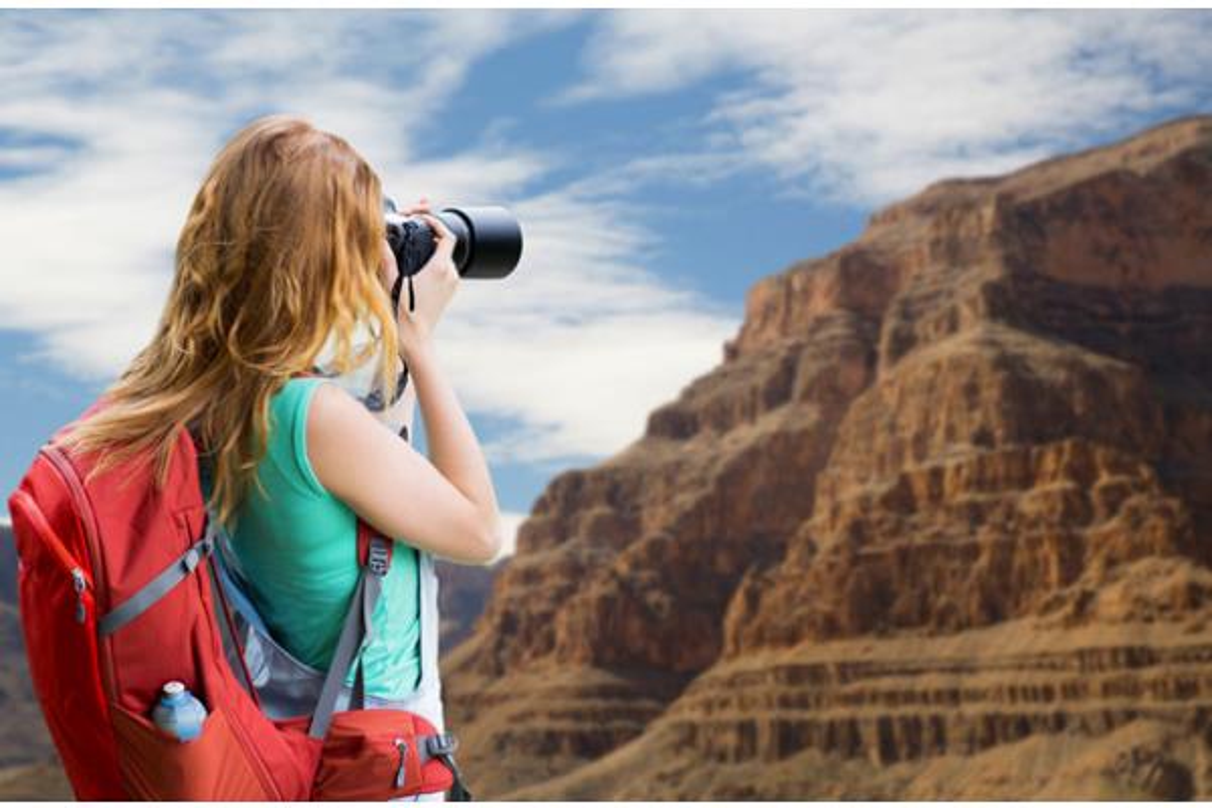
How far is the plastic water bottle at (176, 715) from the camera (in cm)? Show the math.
Opposite edges: (156, 701), (202, 729)
Actual span ≈ 6.3 cm
Span in the image = √((202 - 156)² + (729 - 701)²) = 54 px
Focal length ≈ 1810 px
Depth = focal length × actual span / span in the image = 1810 × 6.3 / 54 = 211.2 cm
